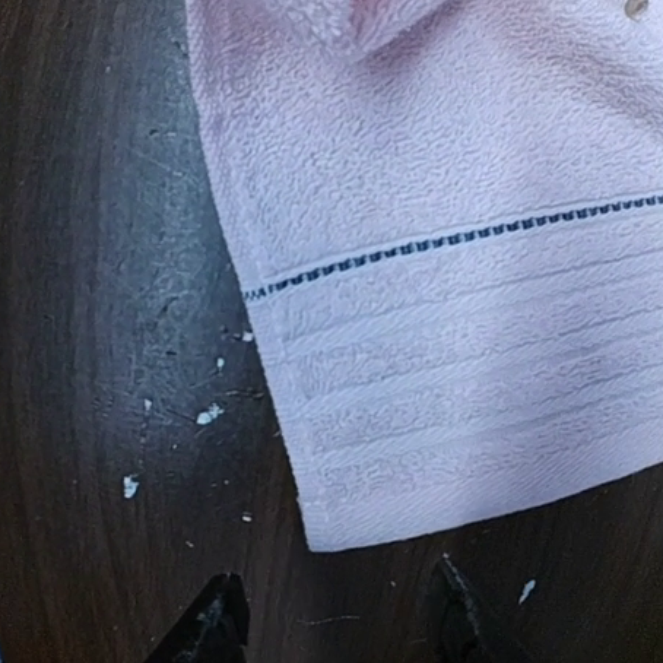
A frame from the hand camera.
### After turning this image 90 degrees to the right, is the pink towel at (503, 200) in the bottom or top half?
Bottom.

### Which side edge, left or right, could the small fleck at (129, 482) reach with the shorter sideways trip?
Left.

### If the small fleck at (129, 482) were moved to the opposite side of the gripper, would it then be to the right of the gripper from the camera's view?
Yes.

